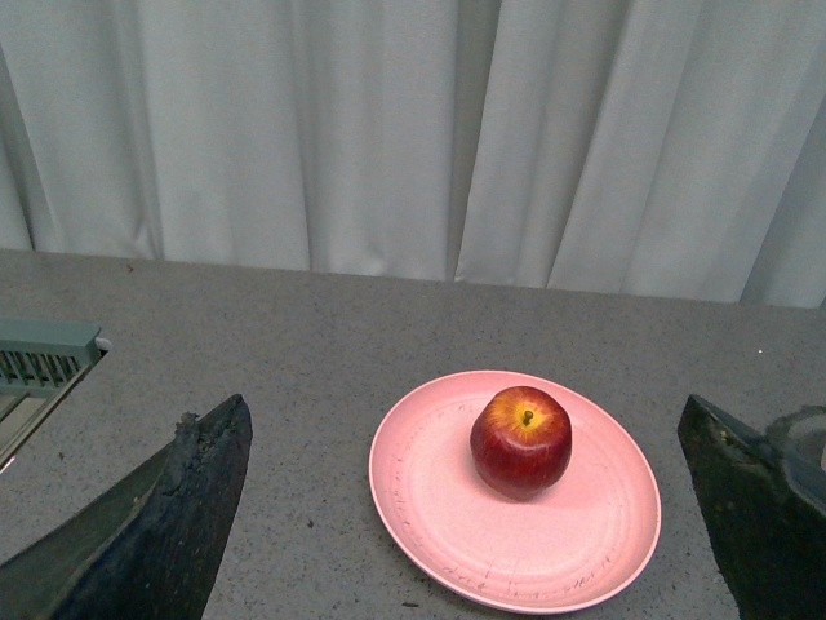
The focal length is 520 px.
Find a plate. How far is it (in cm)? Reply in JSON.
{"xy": [439, 517], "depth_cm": 39.5}
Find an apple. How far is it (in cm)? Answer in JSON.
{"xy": [519, 442], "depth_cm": 37.8}
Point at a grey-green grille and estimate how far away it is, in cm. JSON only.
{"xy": [39, 357], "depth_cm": 57.9}
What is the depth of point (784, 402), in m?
0.542
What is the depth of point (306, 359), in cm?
55.9
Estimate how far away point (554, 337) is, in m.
0.617
